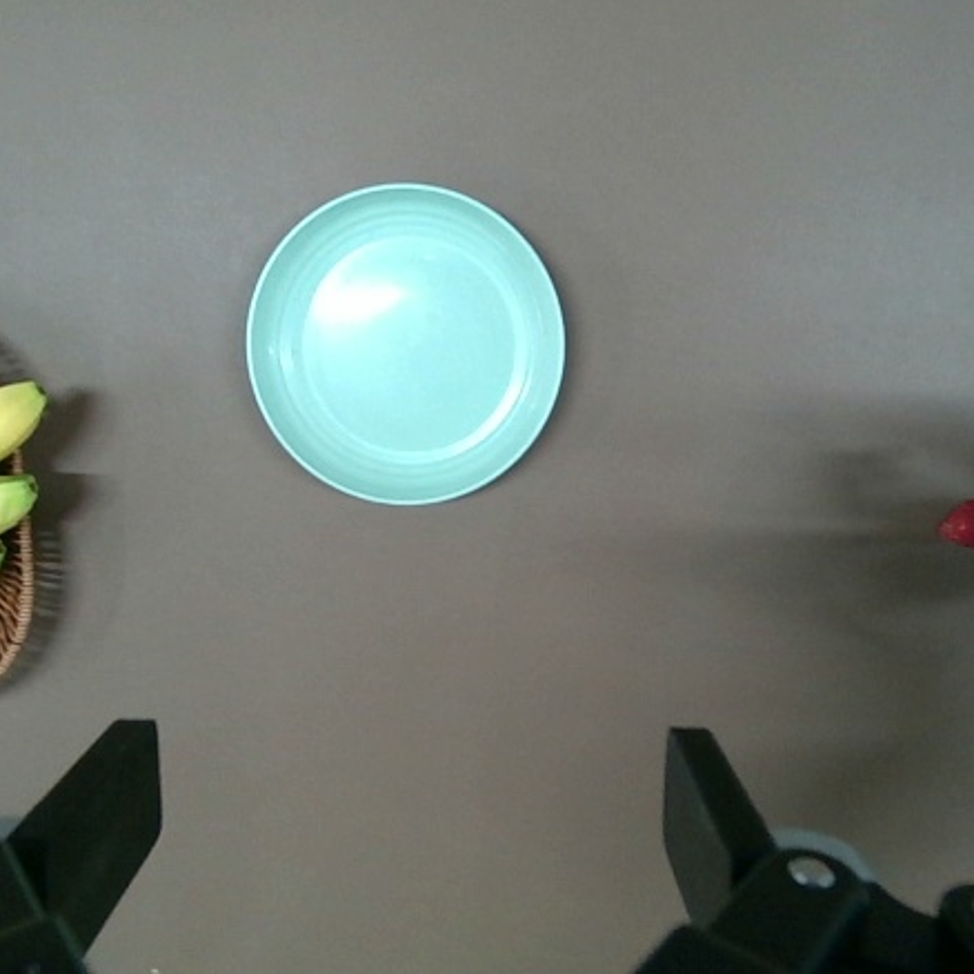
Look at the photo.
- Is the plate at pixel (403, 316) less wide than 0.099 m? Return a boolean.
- false
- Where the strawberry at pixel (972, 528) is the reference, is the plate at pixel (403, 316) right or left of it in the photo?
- left
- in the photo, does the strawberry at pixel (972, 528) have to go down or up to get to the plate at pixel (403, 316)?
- up
